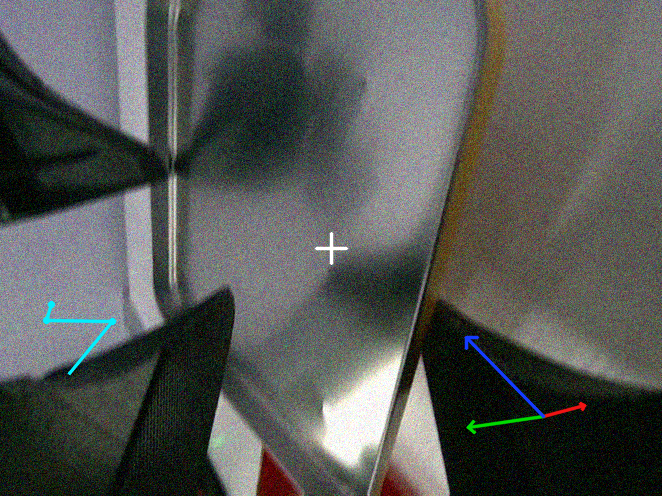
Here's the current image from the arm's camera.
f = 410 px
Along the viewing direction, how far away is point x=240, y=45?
About 189 mm.
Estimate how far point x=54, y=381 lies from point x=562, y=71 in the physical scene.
About 147 mm.
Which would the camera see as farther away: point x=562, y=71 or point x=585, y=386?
Point x=562, y=71.
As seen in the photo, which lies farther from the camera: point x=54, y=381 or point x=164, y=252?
Point x=164, y=252.
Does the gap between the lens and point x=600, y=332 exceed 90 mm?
Yes.
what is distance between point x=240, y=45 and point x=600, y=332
About 187 mm.
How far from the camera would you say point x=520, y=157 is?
About 135 mm.
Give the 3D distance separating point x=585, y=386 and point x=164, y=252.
About 245 mm.
